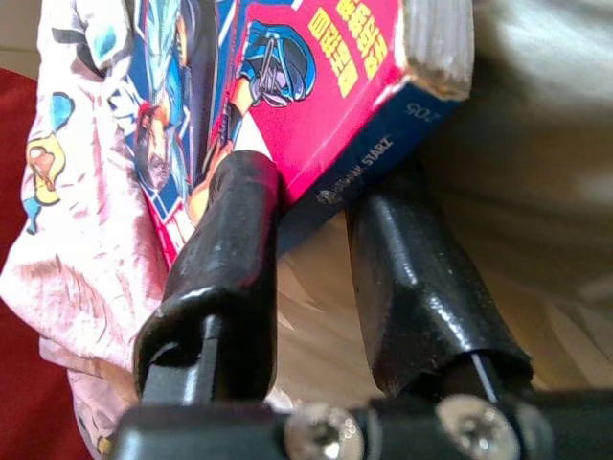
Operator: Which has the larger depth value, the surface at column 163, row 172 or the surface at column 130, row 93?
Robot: surface at column 130, row 93
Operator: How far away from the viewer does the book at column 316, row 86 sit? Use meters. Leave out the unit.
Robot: 0.074
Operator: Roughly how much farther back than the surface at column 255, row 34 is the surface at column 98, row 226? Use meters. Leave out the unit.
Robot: 0.129
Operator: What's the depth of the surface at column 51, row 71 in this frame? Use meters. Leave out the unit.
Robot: 0.282
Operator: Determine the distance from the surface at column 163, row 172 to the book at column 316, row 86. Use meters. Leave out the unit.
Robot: 0.148
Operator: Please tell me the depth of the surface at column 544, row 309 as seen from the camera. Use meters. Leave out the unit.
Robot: 0.084
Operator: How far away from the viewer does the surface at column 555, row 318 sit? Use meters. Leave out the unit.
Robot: 0.085
